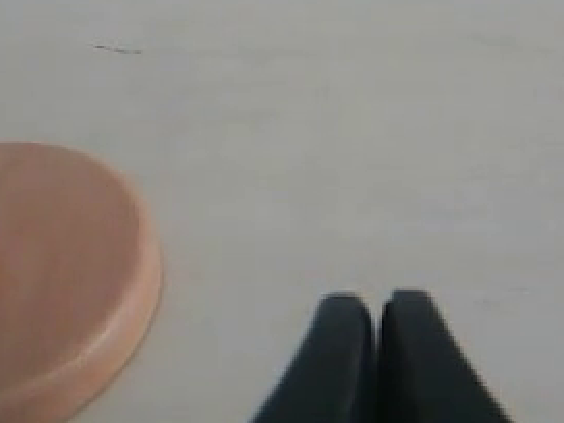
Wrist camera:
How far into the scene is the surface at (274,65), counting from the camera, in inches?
Around 18.0 inches.
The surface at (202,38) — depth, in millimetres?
Around 479 millimetres.
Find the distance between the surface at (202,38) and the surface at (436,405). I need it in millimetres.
Around 403 millimetres.
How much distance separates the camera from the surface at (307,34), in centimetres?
Around 47.5 centimetres.
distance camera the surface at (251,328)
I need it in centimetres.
Around 34.2 centimetres.
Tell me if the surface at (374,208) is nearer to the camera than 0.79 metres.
Yes.
